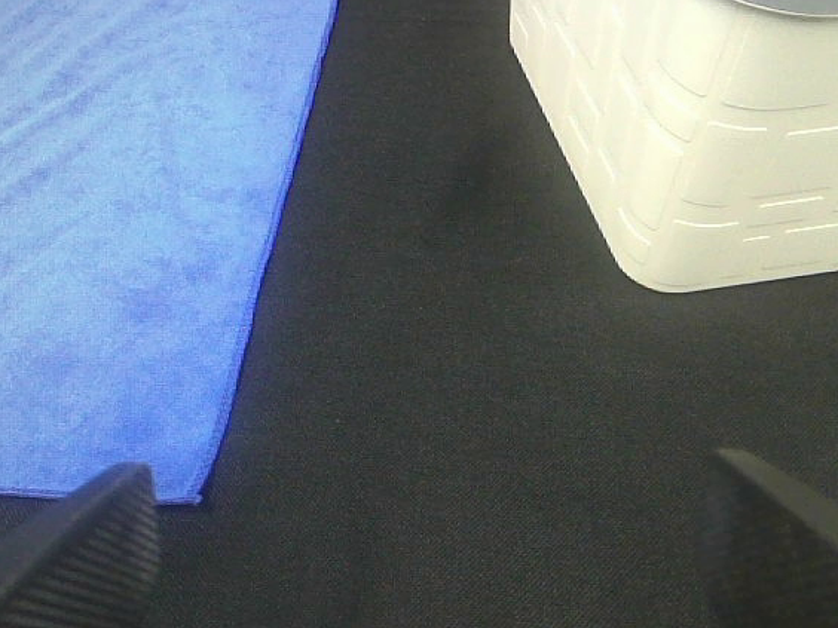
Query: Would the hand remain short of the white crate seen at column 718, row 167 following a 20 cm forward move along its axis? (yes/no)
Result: yes
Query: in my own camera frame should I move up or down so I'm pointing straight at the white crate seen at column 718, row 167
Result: up
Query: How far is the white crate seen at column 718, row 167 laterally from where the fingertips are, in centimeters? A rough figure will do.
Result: right by 14 cm
